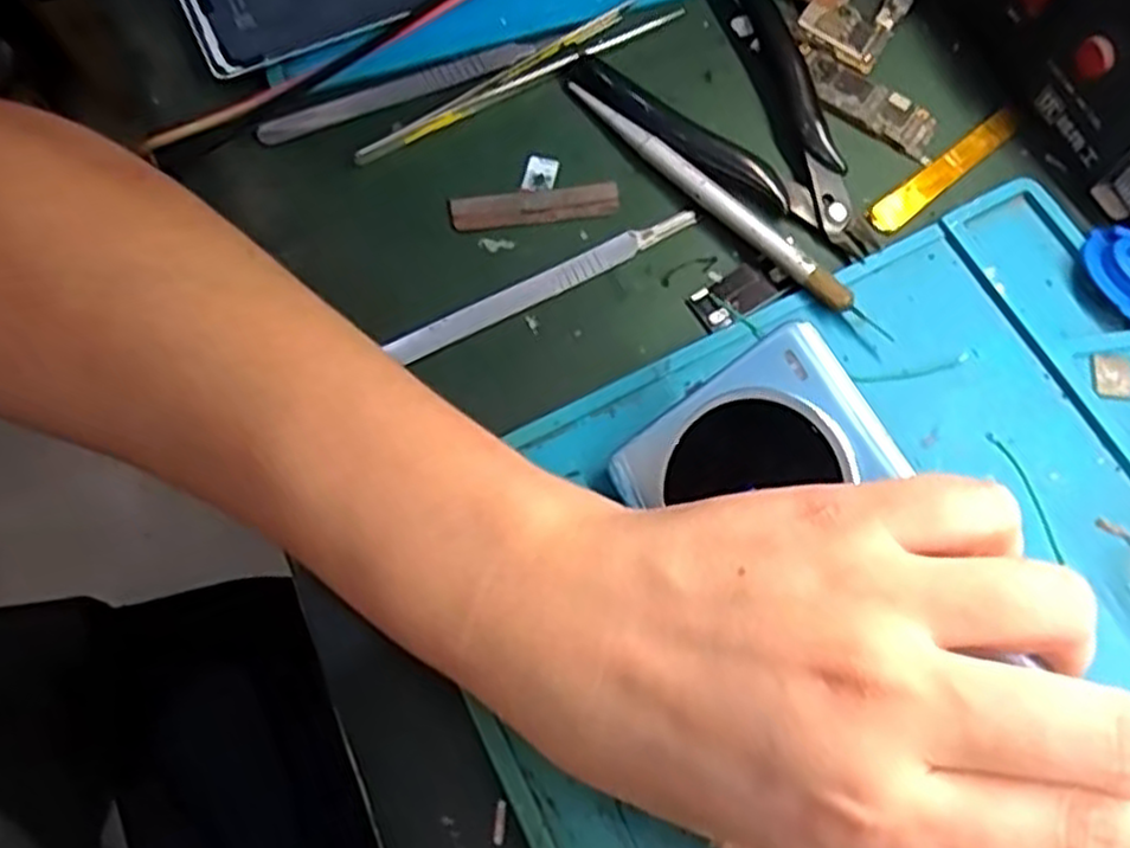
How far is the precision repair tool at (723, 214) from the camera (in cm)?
29.8
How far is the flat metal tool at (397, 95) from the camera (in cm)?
31.4
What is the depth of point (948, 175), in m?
0.31
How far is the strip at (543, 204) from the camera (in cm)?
30.0
